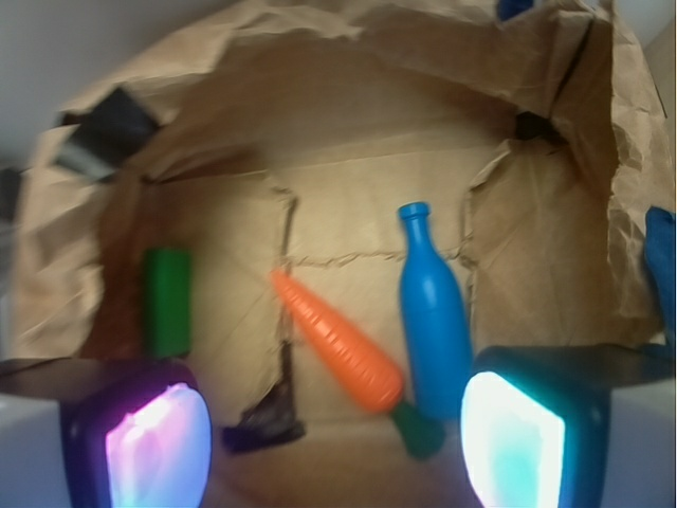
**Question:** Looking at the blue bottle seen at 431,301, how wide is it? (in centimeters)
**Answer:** roughly 3.1 centimeters

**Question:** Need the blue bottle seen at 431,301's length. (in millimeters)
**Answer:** roughly 110 millimeters

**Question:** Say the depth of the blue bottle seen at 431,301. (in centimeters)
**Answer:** roughly 17.5 centimeters

